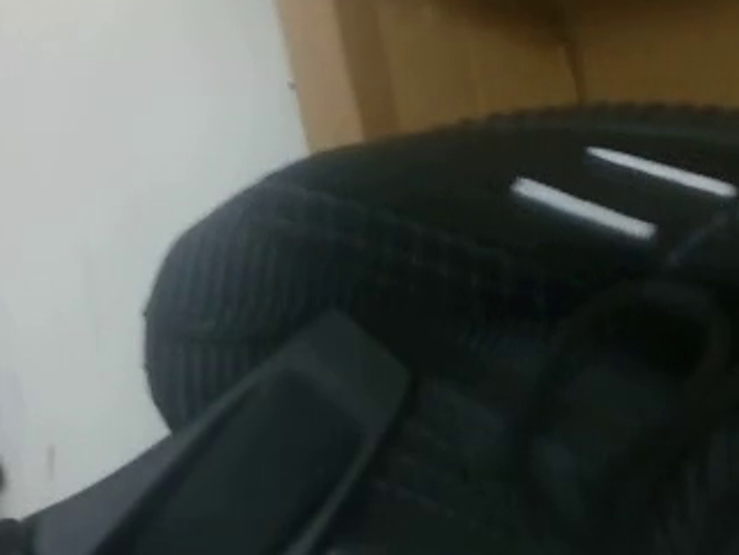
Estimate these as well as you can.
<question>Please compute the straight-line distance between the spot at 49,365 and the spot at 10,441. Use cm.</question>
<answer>6.7 centimeters.</answer>
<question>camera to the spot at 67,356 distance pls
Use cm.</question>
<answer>78.3 centimeters.</answer>
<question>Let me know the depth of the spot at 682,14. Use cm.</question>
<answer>47.1 centimeters.</answer>
